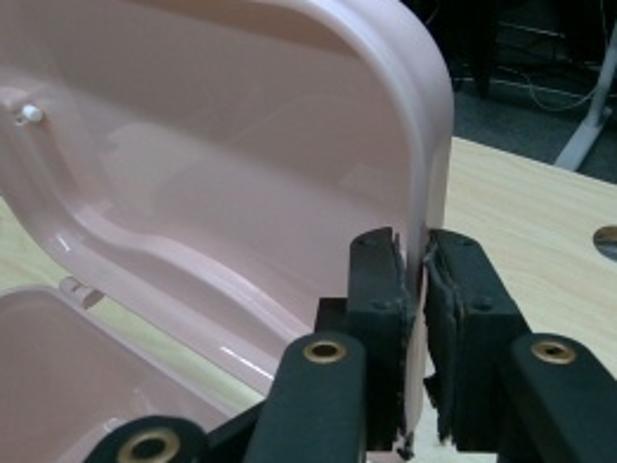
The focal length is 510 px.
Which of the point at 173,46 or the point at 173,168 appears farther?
the point at 173,168

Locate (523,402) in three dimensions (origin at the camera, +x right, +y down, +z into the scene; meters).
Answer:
(0.027, 0.022, 0.061)

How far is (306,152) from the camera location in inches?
6.39

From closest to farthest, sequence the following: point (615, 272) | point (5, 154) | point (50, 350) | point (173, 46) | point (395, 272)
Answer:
1. point (395, 272)
2. point (173, 46)
3. point (5, 154)
4. point (50, 350)
5. point (615, 272)

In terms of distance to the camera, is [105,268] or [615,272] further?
[615,272]

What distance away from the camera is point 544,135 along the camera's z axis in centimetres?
168.0

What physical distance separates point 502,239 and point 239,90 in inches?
13.32

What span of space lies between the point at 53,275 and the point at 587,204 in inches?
19.16

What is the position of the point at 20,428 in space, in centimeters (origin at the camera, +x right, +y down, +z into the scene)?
(-15.9, 11.0, 30.0)

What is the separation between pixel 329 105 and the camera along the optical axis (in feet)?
0.456

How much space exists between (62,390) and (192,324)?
131mm

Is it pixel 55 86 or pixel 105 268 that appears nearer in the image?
pixel 55 86

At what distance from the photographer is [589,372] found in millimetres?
61

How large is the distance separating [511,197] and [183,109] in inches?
14.97

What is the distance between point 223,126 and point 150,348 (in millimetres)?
259

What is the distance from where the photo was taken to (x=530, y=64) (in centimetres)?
206.6

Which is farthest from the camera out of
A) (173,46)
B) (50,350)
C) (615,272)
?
(615,272)

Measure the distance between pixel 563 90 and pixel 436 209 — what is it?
208.4 centimetres

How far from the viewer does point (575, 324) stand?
14.41 inches

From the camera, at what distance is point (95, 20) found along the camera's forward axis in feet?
0.617

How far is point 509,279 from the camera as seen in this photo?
0.405 metres

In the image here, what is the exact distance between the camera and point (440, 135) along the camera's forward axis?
0.096m

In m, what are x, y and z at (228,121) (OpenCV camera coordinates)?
(-0.027, -0.037, 0.178)
